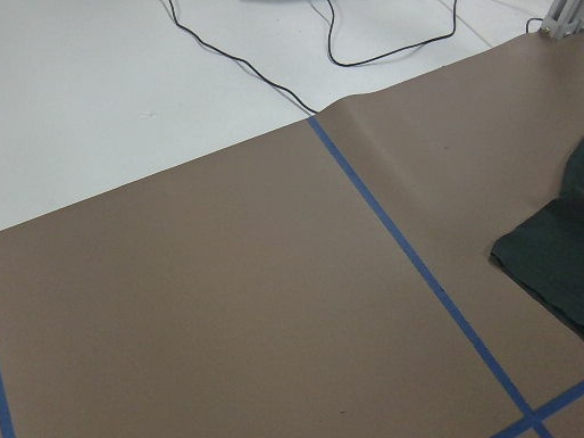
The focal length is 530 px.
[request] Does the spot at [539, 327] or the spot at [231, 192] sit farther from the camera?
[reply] the spot at [231, 192]
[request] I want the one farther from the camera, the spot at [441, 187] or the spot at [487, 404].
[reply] the spot at [441, 187]
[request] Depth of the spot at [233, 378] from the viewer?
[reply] 18.3 inches
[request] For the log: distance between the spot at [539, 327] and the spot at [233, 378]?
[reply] 11.5 inches
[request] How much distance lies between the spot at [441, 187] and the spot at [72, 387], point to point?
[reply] 16.8 inches
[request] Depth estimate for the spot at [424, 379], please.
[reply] 18.5 inches
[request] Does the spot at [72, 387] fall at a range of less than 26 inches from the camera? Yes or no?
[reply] yes
